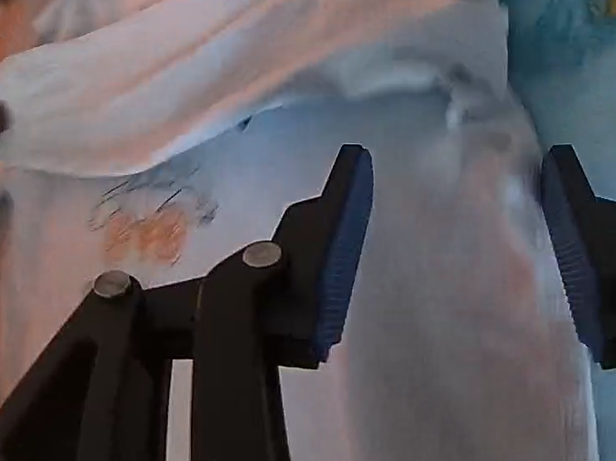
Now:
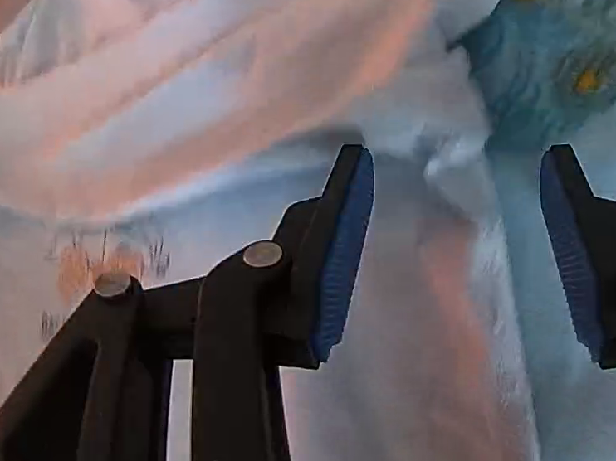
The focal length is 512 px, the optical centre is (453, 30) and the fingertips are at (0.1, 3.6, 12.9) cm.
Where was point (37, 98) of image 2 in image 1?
[71, 63]
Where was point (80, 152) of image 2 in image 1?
[121, 112]
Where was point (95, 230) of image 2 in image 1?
[140, 187]
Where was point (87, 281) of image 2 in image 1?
[130, 242]
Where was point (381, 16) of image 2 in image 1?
out of view
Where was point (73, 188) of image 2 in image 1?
[114, 146]
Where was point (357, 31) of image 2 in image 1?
out of view
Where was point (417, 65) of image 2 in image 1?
[456, 6]
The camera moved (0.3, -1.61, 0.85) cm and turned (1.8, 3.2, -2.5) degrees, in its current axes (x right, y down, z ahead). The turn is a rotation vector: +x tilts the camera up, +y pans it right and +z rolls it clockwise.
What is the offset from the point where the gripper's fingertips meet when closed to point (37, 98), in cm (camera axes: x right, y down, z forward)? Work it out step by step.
In image 1: (71, 63)
Lens distortion: too large to triangulate
Depth ≈ 21.3 cm
Right of the camera ≈ -23.1 cm
Down from the camera ≈ 3.8 cm
From the fingertips = (right, down, depth) − fingertips = (-23.1, 3.8, 21.3) − (0.1, 3.6, 12.9) = (-23.2, 0.2, 8.4) cm
Would closing now pinch that exact spot? no
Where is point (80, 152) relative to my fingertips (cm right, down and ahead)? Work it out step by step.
In image 1: (121, 112)
Lens distortion: too large to triangulate
Depth ≈ 18.1 cm
Right of the camera ≈ -16.8 cm
Down from the camera ≈ 5.5 cm
From the fingertips = (right, down, depth) − fingertips = (-16.8, 5.5, 18.1) − (0.1, 3.6, 12.9) = (-16.9, 1.9, 5.2) cm
Would closing now pinch that exact spot? no
